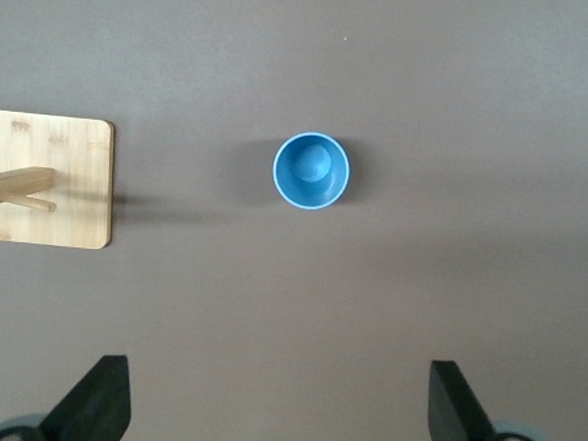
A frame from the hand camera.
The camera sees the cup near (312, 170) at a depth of 24.5 in.
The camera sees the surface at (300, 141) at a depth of 23.0 in.
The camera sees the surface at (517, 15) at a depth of 22.9 in.
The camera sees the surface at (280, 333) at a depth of 26.2 in.
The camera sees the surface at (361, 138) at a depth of 24.2 in.
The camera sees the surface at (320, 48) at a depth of 23.5 in.
